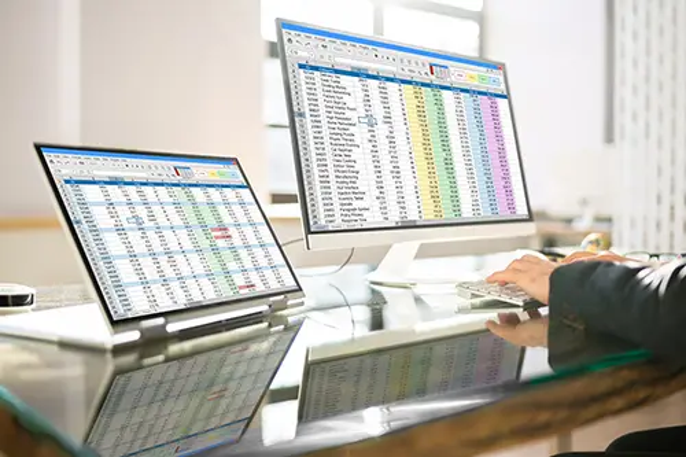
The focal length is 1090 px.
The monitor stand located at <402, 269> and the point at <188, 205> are 0.68m apart.
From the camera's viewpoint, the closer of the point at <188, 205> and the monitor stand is the point at <188, 205>.
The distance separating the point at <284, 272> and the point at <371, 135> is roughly 0.40m.
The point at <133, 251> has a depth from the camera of 1.72m.
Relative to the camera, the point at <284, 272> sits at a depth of 1.93m.
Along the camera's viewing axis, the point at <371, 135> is 2.19m out.
